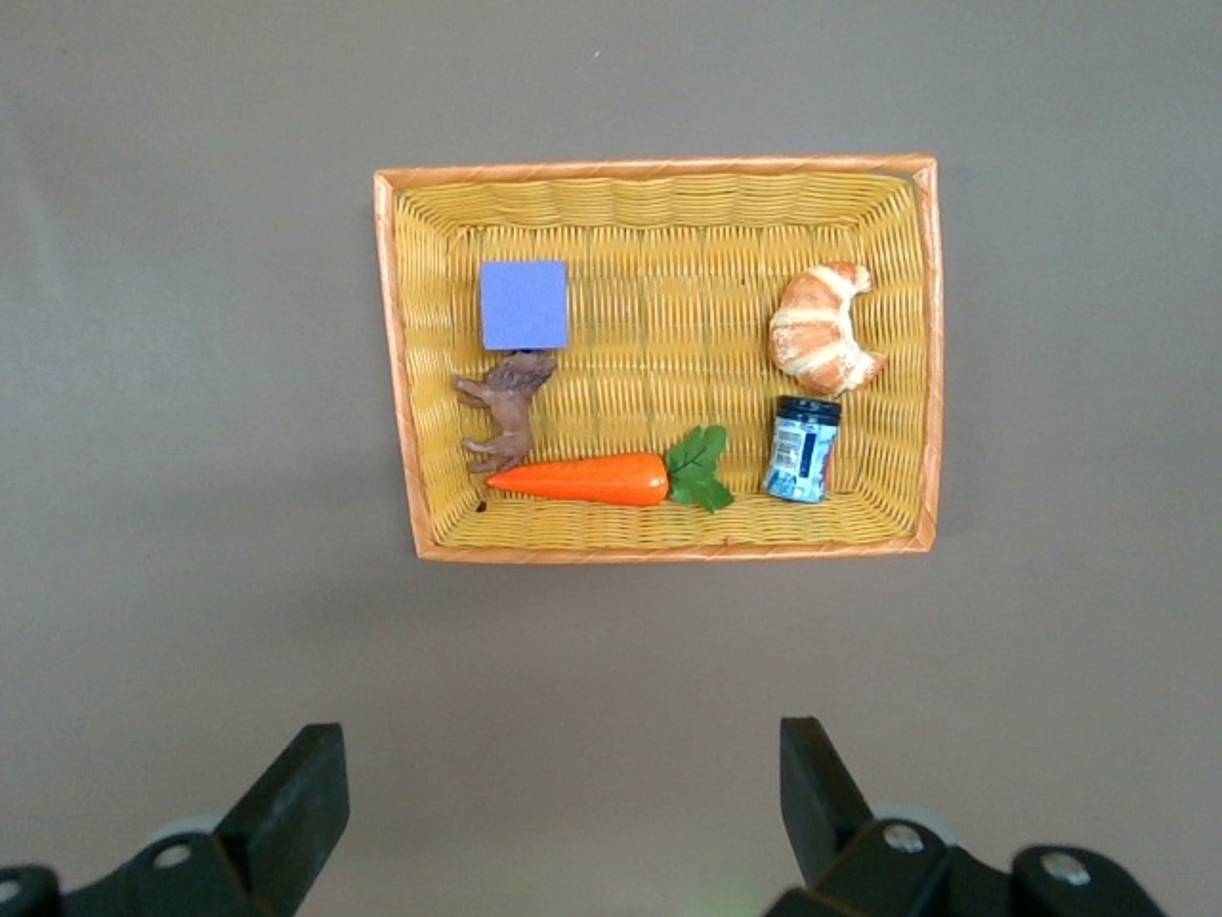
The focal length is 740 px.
If you could just squeeze the can at pixel x=808, y=421 through an opening, would the yellow tray at pixel x=680, y=249 make it through that same opening?
no

If the cube at pixel x=524, y=295 stays put and the croissant at pixel x=812, y=348 is nudged so they touch, which way is the croissant at pixel x=812, y=348 nudged, right or left, as the camera sees it?
left

For an arm entering from the right edge of the camera's view, which of the can at pixel x=808, y=421 or the cube at pixel x=524, y=295 is first in line?
the can

Would the croissant at pixel x=812, y=348 get closer to the centre if the camera's view shifted left?
no

Of the two sideways gaps around the can at pixel x=808, y=421, is the gap to the left border the smaller one?
no

If you resized a life-size image of the yellow tray at pixel x=680, y=249 to match the actual dimensions of the cube at pixel x=524, y=295, would you be shrinking it?
yes

